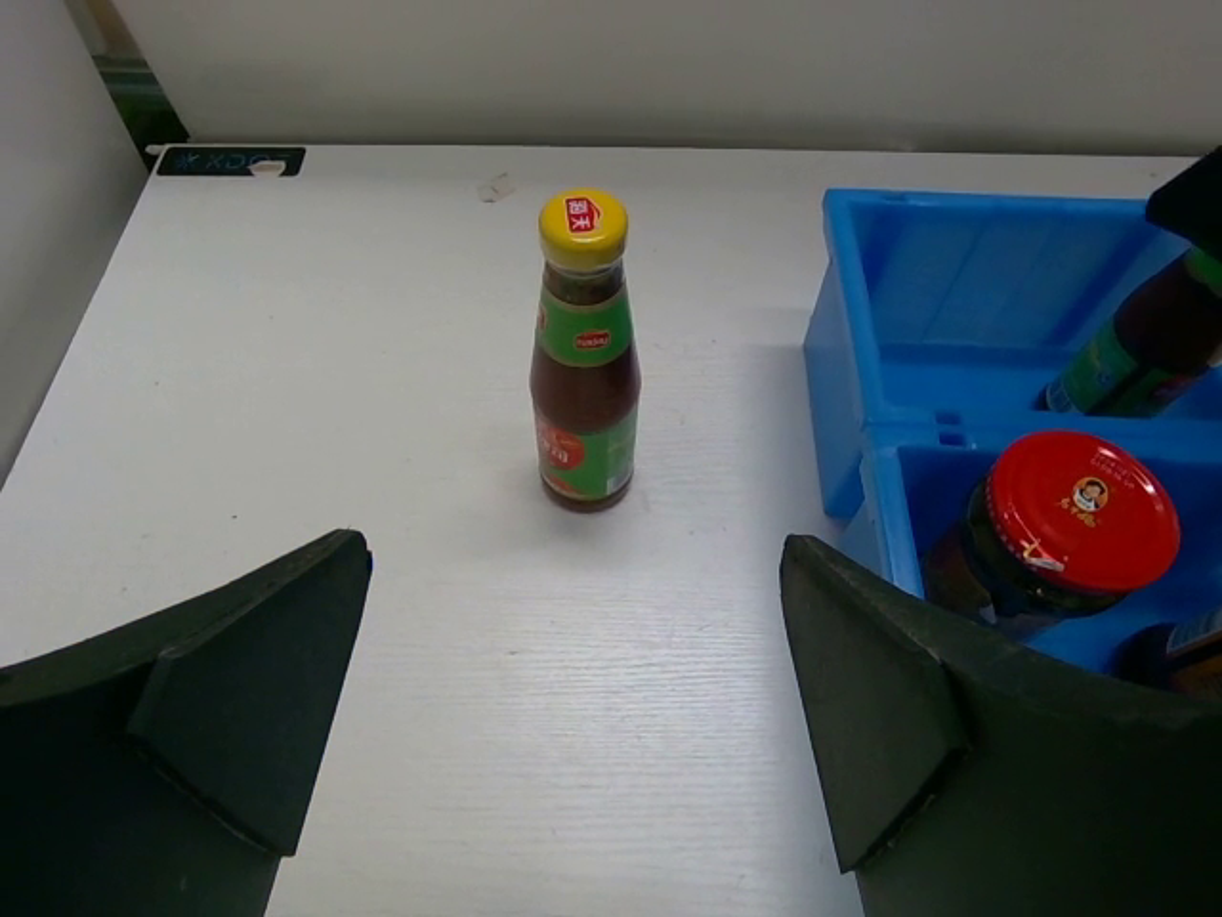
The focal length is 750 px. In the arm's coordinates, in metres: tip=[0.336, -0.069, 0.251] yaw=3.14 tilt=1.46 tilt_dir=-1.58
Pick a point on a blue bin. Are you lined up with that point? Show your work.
Blue bin: pixel (957, 297)
Going straight down, the gripper lands at: (567, 779)
Error right in the picture ≈ 0.225 m
Error up in the picture ≈ 0.259 m
Picture right, in the arm's axes = (cos(yaw), sin(yaw)) = (cos(3.14), sin(3.14)) = (-1.000, 0.002)
Picture up, in the arm's axes = (-sin(yaw), cos(yaw)) = (-0.002, -1.000)
Move = error right × picture right + error up × picture up = 0.225 × (-1.000, 0.002) + 0.259 × (-0.002, -1.000) = (-0.226, -0.259) m
Target = tip + move = (0.336, -0.069) + (-0.226, -0.259) = (0.110, -0.328) m
Distance to move = √((-0.226)² + (-0.259)²) = 0.344 m
Lined up (within 0.02 m)? 0.344 ≥ 0.02, so no
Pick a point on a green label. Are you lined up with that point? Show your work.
Green label: pixel (583, 467)
Going straight down, the gripper lands at: (567, 779)
Error right in the picture ≈ 0.004 m
Error up in the picture ≈ 0.137 m
Picture right, in the arm's axes = (cos(yaw), sin(yaw)) = (cos(3.14), sin(3.14)) = (-1.000, 0.002)
Picture up, in the arm's axes = (-sin(yaw), cos(yaw)) = (-0.002, -1.000)
Move = error right × picture right + error up × picture up = 0.004 × (-1.000, 0.002) + 0.137 × (-0.002, -1.000) = (-0.004, -0.137) m
Target = tip + move = (0.336, -0.069) + (-0.004, -0.137) = (0.332, -0.206) m
Distance to move = √((-0.004)² + (-0.137)²) = 0.137 m
Lined up (within 0.02 m)? 0.137 ≥ 0.02, so no
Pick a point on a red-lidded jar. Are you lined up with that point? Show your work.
Red-lidded jar: pixel (1072, 526)
Going straight down, the gripper lands at: (567, 779)
Error right in the picture ≈ 0.177 m
Error up in the picture ≈ 0.059 m
Picture right, in the arm's axes = (cos(yaw), sin(yaw)) = (cos(3.14), sin(3.14)) = (-1.000, 0.002)
Picture up, in the arm's axes = (-sin(yaw), cos(yaw)) = (-0.002, -1.000)
Move = error right × picture right + error up × picture up = 0.177 × (-1.000, 0.002) + 0.059 × (-0.002, -1.000) = (-0.177, -0.059) m
Target = tip + move = (0.336, -0.069) + (-0.177, -0.059) = (0.159, -0.128) m
Distance to move = √((-0.177)² + (-0.059)²) = 0.187 m
Lined up (within 0.02 m)? 0.187 ≥ 0.02, so no
